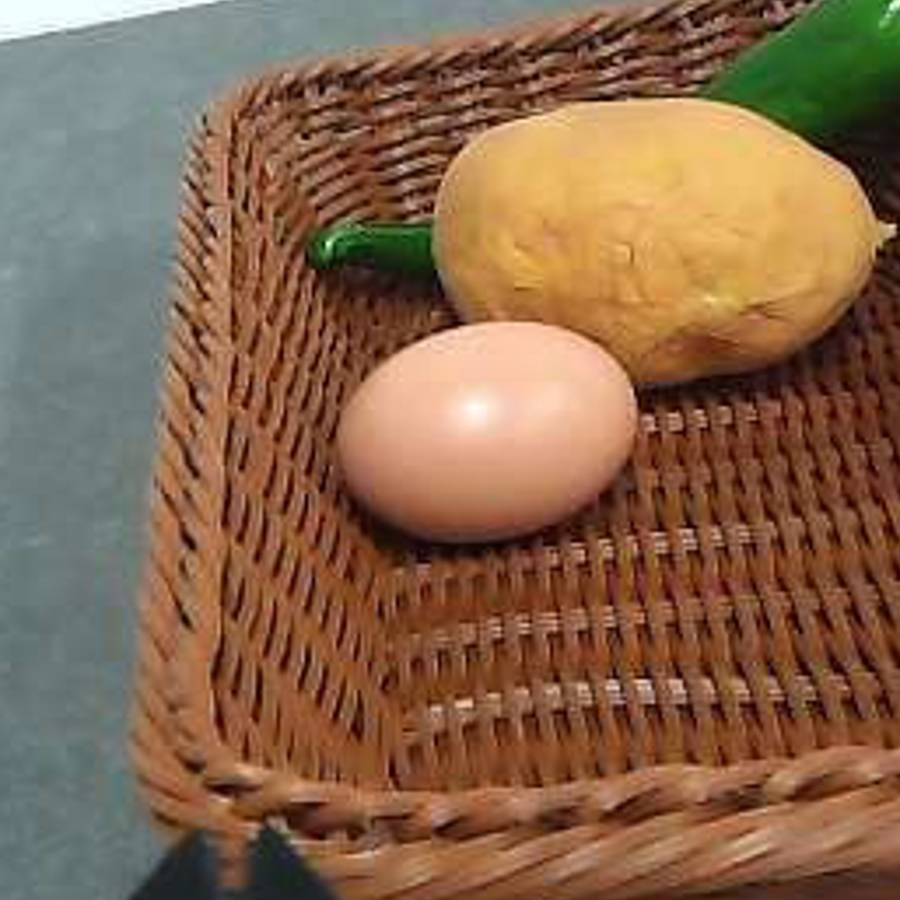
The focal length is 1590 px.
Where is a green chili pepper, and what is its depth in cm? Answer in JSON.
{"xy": [887, 29], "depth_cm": 35.9}
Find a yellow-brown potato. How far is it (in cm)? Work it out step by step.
Pixel: (670, 229)
Opposite edges: (458, 158), (845, 304)
Size in pixels = sqrt((845 - 458)**2 + (304 - 158)**2) = 414 px
True size ~ 8.7 cm
Depth = focal length * true size / size in pixels = 1590 * 8.7 / 414 = 33.4 cm
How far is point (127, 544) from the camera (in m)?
0.364
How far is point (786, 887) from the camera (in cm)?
21.2
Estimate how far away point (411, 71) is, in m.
0.424
